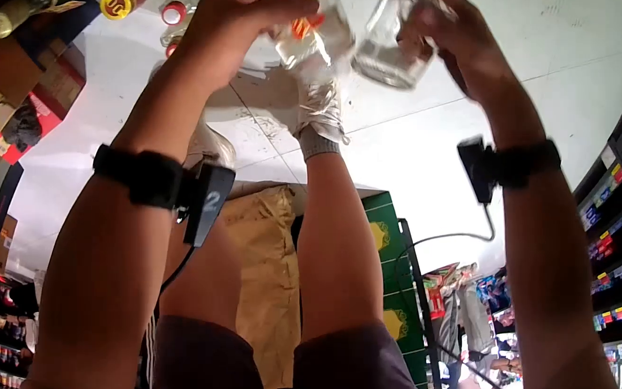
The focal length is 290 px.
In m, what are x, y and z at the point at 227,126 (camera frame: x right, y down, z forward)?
(-0.183, -0.149, 0.610)

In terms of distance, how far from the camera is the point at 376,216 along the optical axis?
906 millimetres

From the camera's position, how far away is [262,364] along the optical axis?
73.1cm

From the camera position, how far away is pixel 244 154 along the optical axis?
27.31 inches

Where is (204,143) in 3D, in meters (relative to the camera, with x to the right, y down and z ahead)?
(-0.207, -0.099, 0.536)

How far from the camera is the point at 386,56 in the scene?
24.4cm

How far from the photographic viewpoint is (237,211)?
0.796 metres

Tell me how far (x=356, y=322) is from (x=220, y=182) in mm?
237

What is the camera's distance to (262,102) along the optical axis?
0.570 m

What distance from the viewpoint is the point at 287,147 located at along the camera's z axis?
700 mm

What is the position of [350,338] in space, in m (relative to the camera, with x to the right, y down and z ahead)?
(0.051, 0.176, 0.323)

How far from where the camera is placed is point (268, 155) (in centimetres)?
71.4

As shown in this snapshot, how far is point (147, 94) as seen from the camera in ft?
0.577
